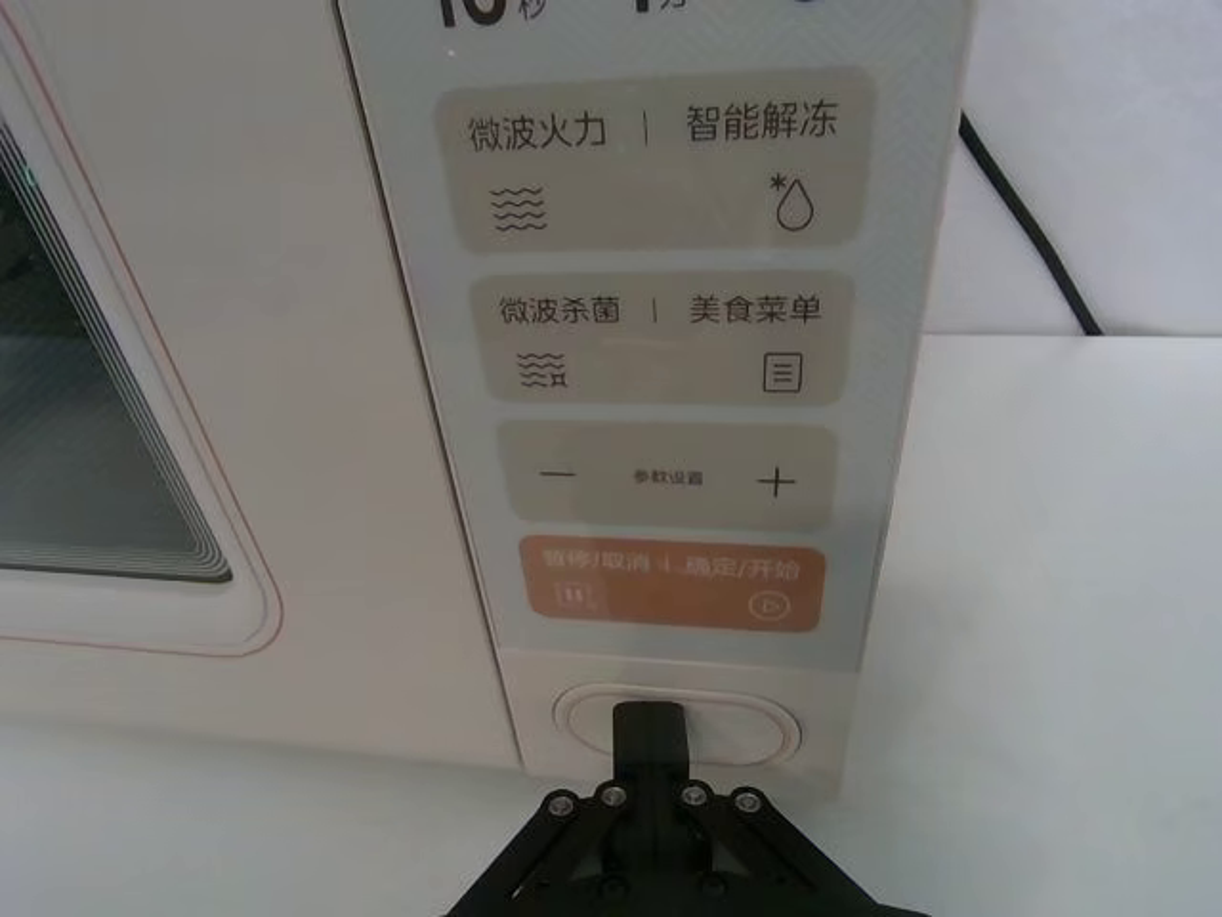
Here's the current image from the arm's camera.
What length does the button located at <673, 476> have in inches?
Answer: I make the button located at <673, 476> about 2.3 inches.
For this image, determine the depth of the button located at <673, 476>. Measure in inches.
Answer: It's about 5.2 inches away.
